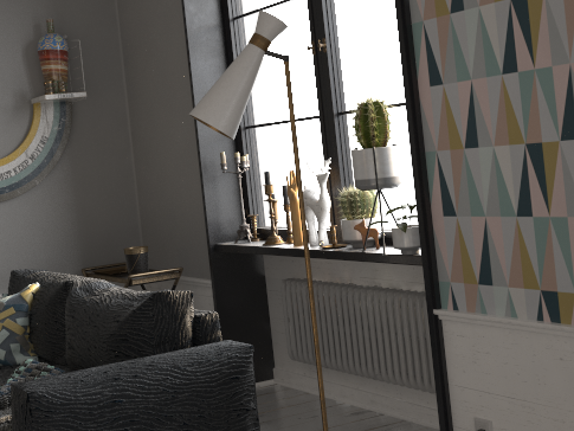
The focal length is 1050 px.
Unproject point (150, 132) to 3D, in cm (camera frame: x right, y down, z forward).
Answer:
(-80, -49, 614)

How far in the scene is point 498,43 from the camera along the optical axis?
365cm

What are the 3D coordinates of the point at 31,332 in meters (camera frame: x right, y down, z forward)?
(-1.18, 0.54, 4.76)

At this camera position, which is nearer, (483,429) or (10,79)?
(483,429)

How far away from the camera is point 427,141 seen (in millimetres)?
4030

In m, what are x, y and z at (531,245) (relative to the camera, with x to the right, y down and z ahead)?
(0.82, 0.10, 3.65)

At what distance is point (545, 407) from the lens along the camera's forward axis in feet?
12.1

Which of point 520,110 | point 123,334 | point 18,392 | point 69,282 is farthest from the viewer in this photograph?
point 69,282

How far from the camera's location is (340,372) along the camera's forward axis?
17.2ft

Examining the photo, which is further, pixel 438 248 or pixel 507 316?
pixel 438 248

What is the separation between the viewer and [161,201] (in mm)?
6123

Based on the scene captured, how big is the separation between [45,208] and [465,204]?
3028 mm

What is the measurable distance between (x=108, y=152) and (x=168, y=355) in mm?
2889

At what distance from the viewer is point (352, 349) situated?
4.98 meters

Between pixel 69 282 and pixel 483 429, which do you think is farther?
pixel 69 282

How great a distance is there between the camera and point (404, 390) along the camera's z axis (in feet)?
15.9

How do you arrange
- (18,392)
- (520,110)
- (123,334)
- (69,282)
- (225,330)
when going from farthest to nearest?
(225,330), (69,282), (123,334), (520,110), (18,392)

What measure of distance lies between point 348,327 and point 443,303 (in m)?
0.96

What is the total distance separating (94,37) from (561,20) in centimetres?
354

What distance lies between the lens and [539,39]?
3498 millimetres

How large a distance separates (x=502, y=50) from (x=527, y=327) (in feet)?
3.09

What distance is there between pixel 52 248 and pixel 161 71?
4.07 feet

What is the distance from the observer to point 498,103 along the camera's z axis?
12.1 feet
